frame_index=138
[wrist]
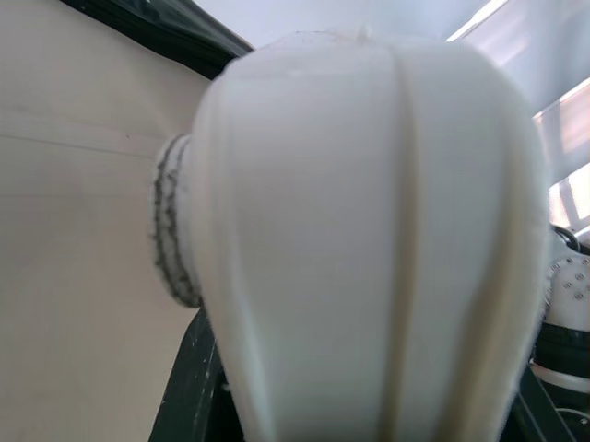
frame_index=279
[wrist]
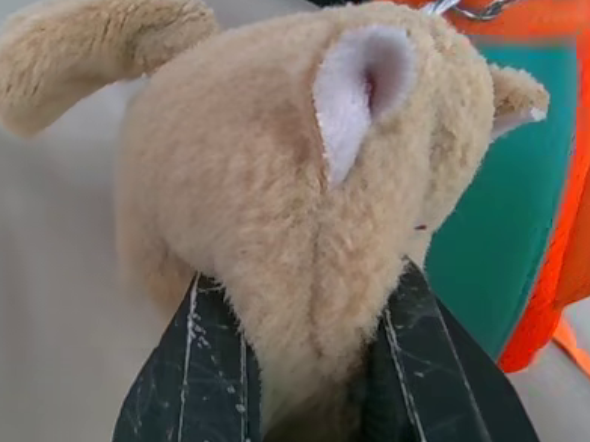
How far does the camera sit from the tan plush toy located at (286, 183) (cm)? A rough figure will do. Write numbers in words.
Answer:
Seven centimetres.
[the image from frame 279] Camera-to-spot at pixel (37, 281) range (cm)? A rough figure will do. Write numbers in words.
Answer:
Sixteen centimetres.
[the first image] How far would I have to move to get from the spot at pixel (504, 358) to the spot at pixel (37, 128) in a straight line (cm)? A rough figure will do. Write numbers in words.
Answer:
Twenty-nine centimetres.
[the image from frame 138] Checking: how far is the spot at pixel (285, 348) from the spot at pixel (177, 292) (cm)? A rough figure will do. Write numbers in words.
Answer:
Two centimetres.
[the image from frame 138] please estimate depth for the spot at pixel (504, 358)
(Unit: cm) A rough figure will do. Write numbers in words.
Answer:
Six centimetres.
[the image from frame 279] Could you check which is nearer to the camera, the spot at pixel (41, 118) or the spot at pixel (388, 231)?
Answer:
The spot at pixel (388, 231).
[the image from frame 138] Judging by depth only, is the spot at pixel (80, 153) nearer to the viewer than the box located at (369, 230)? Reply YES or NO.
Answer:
NO.
